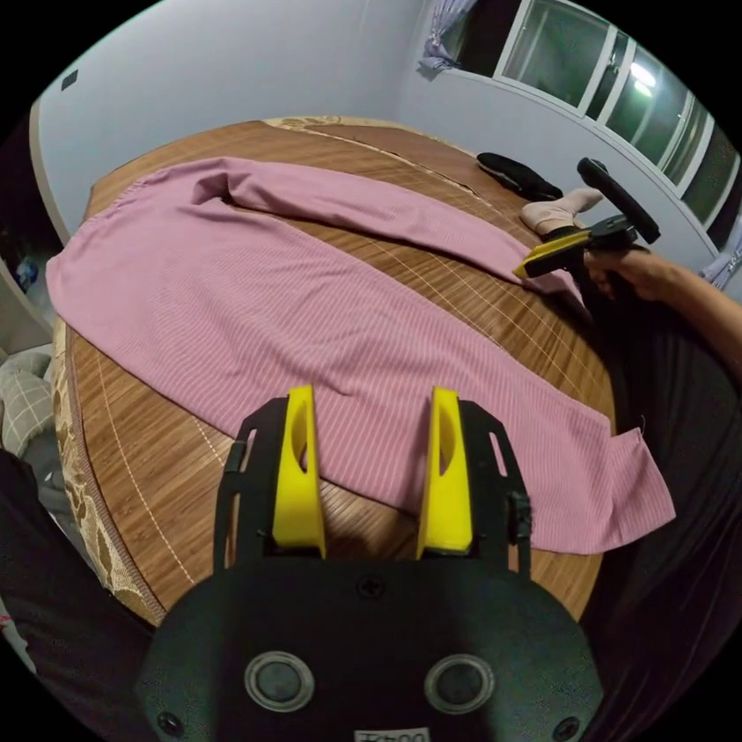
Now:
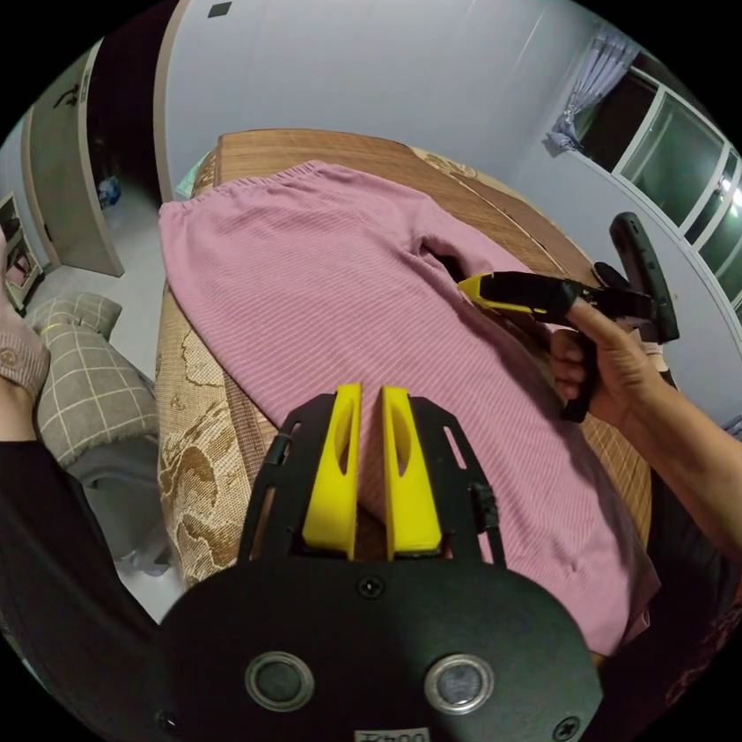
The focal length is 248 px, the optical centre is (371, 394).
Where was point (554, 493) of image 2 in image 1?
[315, 335]
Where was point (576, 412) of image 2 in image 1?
moved
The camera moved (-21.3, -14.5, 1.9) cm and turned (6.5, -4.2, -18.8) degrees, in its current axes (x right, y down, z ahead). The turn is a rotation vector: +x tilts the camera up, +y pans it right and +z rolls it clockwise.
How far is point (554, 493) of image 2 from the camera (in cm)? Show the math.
Same point in image 1: (315, 335)
Lens distortion: too large to triangulate
Estimated depth ≈ 20.9 cm
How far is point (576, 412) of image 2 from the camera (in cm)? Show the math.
Same point in image 1: it moved, so can't triangulate
Estimated depth ≈ 21.8 cm
